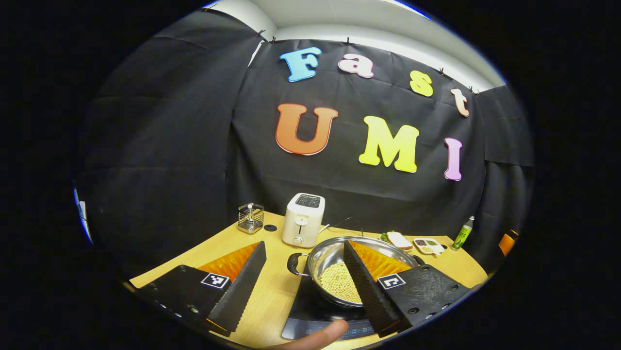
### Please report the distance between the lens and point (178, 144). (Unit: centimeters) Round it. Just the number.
50

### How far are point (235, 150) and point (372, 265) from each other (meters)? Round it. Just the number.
0.88

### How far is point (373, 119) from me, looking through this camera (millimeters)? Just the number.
741

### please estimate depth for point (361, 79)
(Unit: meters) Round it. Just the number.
0.73

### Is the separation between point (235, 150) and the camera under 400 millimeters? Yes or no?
No.

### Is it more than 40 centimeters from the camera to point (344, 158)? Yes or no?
Yes.

